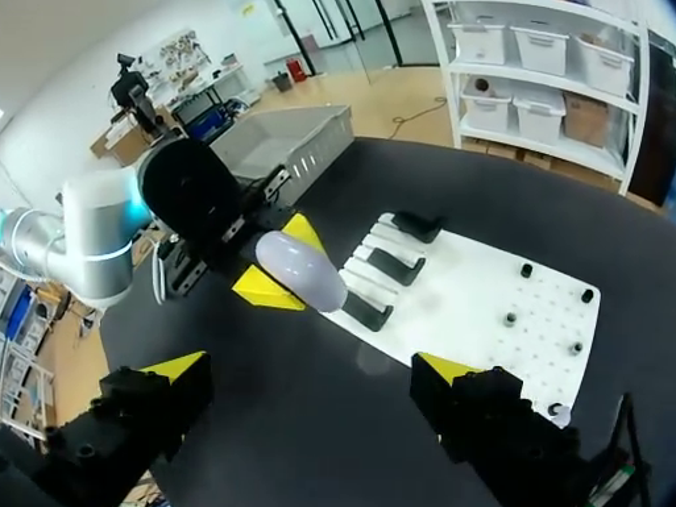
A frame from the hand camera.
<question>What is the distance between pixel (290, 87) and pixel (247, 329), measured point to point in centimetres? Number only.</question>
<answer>444</answer>
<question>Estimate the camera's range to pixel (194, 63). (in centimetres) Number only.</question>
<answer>313</answer>
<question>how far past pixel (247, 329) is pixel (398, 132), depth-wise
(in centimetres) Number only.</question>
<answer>162</answer>
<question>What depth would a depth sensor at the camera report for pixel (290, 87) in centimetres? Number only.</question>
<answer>379</answer>
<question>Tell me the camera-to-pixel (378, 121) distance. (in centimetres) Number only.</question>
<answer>214</answer>
